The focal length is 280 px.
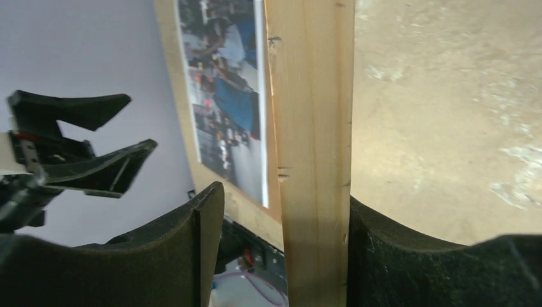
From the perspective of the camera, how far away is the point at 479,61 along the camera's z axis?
9.32 inches

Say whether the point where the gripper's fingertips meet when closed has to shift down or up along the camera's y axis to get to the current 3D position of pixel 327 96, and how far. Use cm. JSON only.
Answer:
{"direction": "up", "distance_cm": 3.2}

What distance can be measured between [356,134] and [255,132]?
0.22 metres

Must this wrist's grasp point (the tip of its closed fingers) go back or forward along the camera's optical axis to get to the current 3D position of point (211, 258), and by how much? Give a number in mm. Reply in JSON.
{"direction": "back", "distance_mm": 33}

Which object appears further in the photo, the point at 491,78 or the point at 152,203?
the point at 152,203

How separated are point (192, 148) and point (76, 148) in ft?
1.35

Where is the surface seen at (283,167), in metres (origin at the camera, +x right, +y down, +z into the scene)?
(0.002, 0.003, 0.081)

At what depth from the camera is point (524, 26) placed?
21.0cm

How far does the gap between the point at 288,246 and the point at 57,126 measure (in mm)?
389

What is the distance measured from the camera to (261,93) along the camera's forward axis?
1.541ft

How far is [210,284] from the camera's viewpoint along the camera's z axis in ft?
0.37

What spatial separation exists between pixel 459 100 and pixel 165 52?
27.75 inches

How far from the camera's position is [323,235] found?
0.291ft

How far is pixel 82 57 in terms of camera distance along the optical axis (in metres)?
0.66

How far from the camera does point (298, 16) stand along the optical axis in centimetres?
7.0

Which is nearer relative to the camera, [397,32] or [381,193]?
[397,32]

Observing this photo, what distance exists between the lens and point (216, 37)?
520 mm

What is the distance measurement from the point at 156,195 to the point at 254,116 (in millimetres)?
507

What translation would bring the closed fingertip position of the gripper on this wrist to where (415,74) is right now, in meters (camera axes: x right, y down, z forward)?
(0.143, -0.100, 0.129)

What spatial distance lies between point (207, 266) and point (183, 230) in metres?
0.03

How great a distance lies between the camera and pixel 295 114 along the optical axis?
3.04 inches

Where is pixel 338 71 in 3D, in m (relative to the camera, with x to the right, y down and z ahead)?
(0.017, -0.023, 0.075)

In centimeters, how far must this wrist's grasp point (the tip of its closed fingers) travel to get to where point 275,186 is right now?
37.4

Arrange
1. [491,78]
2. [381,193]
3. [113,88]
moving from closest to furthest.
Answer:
1. [491,78]
2. [381,193]
3. [113,88]

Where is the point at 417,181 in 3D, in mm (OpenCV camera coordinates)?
(160, 26, 313)

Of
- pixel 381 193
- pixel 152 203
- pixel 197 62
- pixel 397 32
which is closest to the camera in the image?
pixel 397 32
